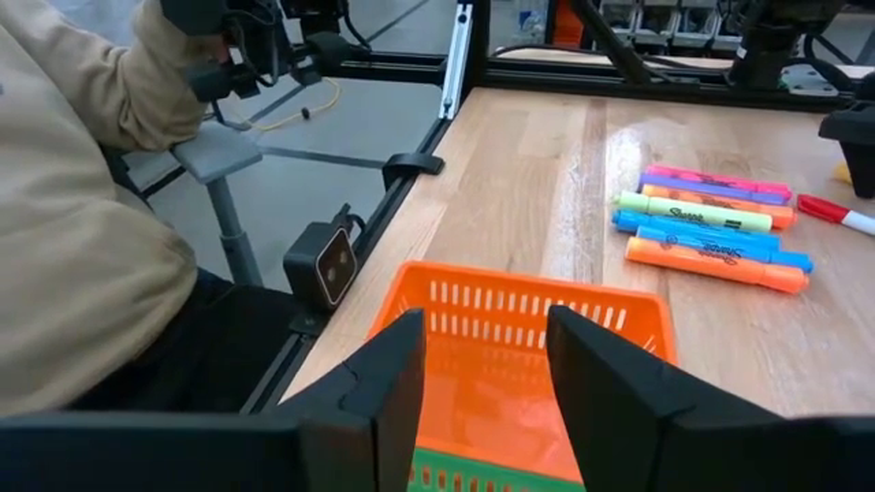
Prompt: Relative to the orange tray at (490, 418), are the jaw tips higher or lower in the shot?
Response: higher

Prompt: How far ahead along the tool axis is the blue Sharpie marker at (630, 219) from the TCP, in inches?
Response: 10.0 in

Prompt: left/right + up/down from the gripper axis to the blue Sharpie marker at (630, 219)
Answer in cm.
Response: right 14.7 cm, down 5.0 cm

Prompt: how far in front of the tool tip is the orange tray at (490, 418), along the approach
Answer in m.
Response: 0.106 m

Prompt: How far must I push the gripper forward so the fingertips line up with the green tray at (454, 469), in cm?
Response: 4.5 cm

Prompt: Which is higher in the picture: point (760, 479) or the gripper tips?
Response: the gripper tips

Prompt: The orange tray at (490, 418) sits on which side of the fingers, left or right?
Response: right

